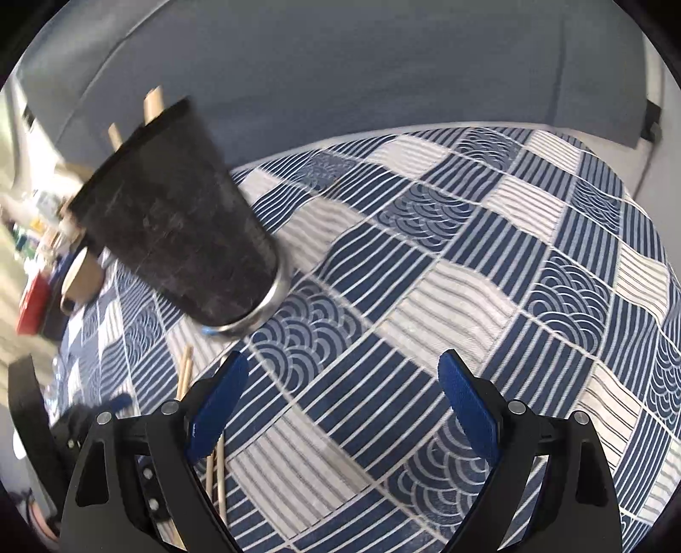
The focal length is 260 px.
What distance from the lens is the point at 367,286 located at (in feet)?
0.63

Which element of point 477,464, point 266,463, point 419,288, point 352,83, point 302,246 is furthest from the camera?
point 352,83

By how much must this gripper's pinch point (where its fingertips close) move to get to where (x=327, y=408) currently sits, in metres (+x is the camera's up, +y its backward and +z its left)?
(-0.042, -0.022, 0.009)

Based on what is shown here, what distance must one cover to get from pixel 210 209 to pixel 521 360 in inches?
8.32

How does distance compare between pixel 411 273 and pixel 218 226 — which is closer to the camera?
pixel 218 226

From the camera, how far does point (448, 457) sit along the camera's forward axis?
0.379ft

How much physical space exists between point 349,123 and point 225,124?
0.18 m

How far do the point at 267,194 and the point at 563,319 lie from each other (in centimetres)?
33.1

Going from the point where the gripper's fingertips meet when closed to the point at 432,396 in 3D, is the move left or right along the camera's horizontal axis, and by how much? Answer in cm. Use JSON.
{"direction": "right", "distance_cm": 5.4}

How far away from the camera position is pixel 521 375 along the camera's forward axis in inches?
4.98

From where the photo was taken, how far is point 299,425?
0.489 ft

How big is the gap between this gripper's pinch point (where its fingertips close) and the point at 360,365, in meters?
0.04

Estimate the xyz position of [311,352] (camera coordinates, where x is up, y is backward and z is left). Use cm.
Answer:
(-4.8, -17.6, 2.0)

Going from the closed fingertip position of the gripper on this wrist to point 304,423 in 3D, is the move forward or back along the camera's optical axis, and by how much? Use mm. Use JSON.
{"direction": "forward", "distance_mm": 20}

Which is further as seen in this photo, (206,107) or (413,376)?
(206,107)

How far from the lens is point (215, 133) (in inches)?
12.38

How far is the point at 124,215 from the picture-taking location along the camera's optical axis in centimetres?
9.6

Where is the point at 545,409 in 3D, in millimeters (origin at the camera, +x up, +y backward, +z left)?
(-77, -109, -127)

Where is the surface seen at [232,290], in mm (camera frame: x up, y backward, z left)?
(-5, -171, 74)

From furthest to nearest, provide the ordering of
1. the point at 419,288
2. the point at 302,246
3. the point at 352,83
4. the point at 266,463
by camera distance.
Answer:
the point at 352,83
the point at 302,246
the point at 419,288
the point at 266,463

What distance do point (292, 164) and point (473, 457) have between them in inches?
14.55

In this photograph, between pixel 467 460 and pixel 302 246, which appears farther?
pixel 302 246

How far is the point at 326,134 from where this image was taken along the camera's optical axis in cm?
32.4

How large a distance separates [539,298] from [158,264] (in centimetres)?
25.1

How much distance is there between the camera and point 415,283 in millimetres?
184

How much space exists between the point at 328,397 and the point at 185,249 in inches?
4.95

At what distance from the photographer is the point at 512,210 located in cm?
19.4
